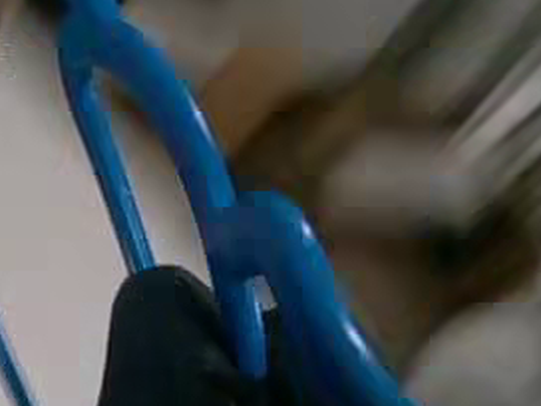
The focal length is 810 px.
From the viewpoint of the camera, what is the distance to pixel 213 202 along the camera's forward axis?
0.274ft

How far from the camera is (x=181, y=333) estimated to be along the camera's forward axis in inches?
2.85

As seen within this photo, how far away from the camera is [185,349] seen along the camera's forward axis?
71 mm

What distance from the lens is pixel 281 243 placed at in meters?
0.075
